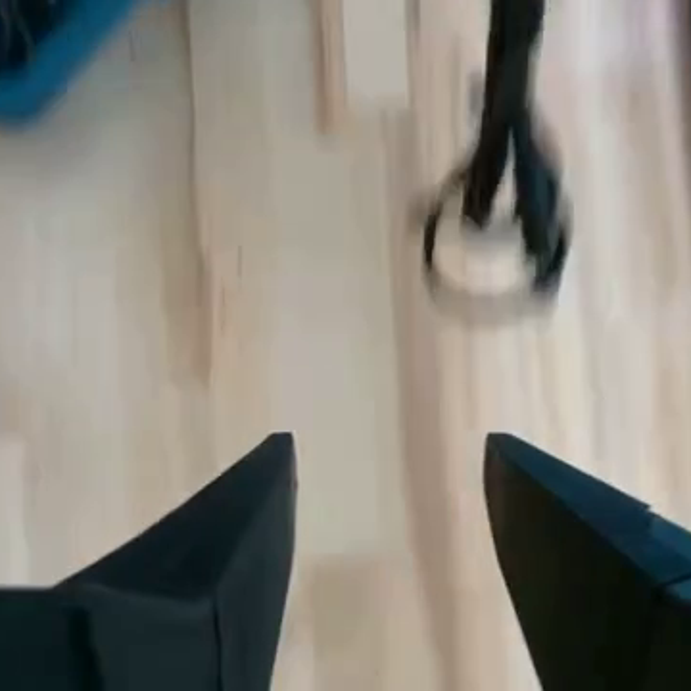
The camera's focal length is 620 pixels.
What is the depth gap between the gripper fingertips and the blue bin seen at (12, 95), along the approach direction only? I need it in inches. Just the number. 7.2
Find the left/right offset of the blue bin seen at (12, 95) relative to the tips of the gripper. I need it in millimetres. left by 147
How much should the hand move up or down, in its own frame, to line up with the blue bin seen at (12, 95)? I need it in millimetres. up by 65
